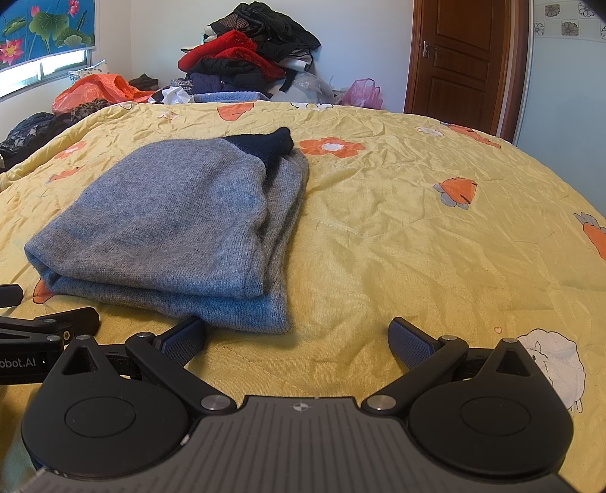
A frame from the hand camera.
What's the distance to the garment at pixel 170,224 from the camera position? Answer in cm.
18.0

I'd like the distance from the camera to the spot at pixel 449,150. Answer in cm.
42.5

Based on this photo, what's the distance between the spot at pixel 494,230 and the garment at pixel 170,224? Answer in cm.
28.3

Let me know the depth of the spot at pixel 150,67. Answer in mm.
2057

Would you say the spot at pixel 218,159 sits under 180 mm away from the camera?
no

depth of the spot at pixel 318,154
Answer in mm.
361

